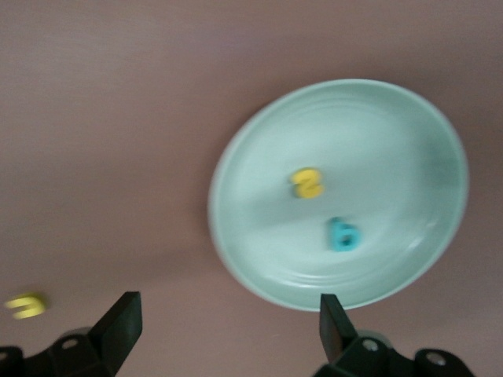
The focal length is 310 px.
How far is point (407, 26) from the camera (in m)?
0.21
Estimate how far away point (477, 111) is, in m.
0.23
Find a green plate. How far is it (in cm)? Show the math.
Pixel: (393, 133)
Opposite edges: (209, 195), (467, 195)
Apparent size = 467 - 209 = 258 px
Physical size ≈ 19.9 cm
Distance = focal length × physical size / apparent size = 310 × 19.9 / 258 = 23.9 cm
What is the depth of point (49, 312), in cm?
30.6
